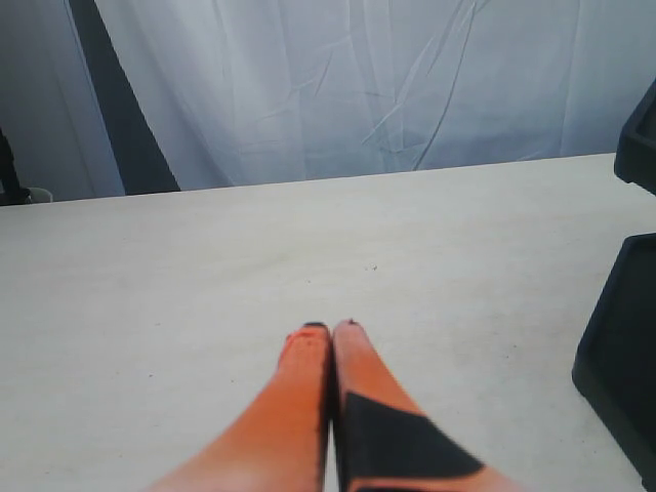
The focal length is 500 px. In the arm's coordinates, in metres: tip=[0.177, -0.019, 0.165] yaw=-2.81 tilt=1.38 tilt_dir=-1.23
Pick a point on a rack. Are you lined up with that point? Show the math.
Rack: at (620, 349)
Spot straight below the gripper: below the image
Error right in the image ≈ 0.190 m
Error up in the image ≈ 0.163 m
Image right, in the arm's axes = (cos(yaw), sin(yaw)) = (cos(-2.81), sin(-2.81)) = (-0.946, -0.326)
Image up, in the arm's axes = (-sin(yaw), cos(yaw)) = (0.326, -0.946)
Move = error right * image right + error up * image up = 0.190 * (-0.946, -0.326) + 0.163 * (0.326, -0.946) = (-0.127, -0.216) m
Target = tip + move = (0.177, -0.019) + (-0.127, -0.216) = (0.050, -0.235) m
Distance to move = sqrt((-0.127)^2 + (-0.216)^2) = 0.251 m
Lined up (within 0.02 m)? 0.251 >= 0.02, so no
